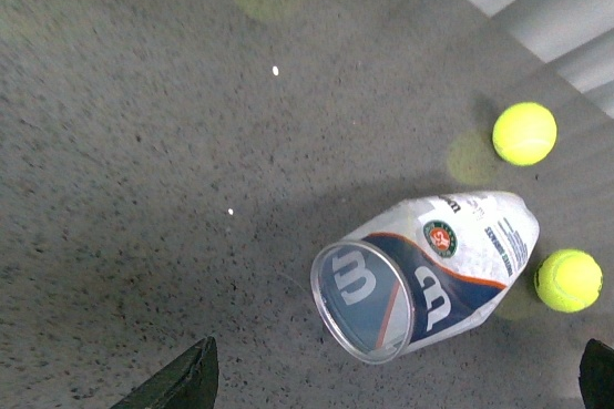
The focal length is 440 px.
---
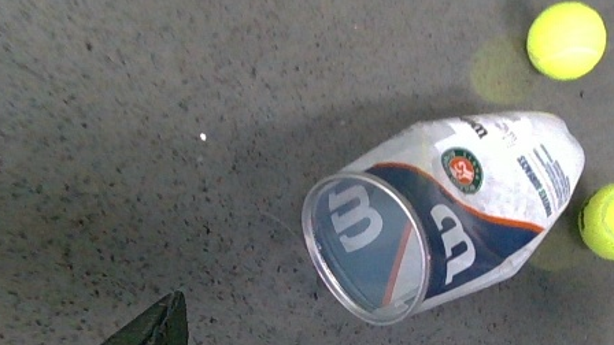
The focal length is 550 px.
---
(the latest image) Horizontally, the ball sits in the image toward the right.
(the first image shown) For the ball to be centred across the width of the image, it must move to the left.
